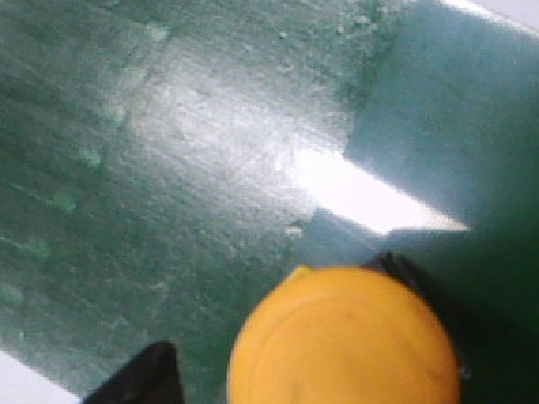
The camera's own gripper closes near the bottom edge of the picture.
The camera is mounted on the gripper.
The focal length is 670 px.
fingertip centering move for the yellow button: 6 mm to the left and 3 mm up.
